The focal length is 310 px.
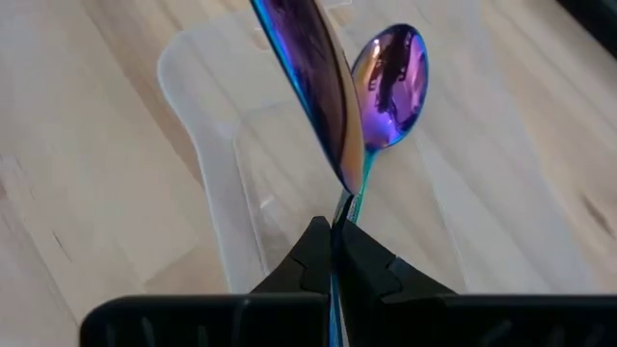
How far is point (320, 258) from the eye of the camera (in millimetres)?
72

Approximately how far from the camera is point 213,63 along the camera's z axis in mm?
221

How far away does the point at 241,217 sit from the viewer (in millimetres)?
203

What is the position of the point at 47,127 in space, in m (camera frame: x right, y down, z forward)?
(-0.185, -0.034, 0.220)

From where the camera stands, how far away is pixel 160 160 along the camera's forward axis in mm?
212

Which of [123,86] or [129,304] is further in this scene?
[123,86]

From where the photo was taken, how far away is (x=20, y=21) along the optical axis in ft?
0.768

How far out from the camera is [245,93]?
0.217m

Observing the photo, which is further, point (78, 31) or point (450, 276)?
point (78, 31)

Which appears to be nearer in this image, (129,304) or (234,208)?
(129,304)

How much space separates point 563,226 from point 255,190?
0.196 metres

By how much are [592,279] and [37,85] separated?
1.295 ft

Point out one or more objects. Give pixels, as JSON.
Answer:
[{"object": "iridescent purple spoon", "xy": [313, 82]}]

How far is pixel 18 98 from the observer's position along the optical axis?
224 mm

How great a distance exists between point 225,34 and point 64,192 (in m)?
0.157

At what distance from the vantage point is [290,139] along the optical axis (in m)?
0.209

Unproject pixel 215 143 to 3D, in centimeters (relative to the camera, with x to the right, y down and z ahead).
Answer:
(-6.2, -2.2, 21.2)

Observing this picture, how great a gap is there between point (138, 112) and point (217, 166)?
7.1 cm
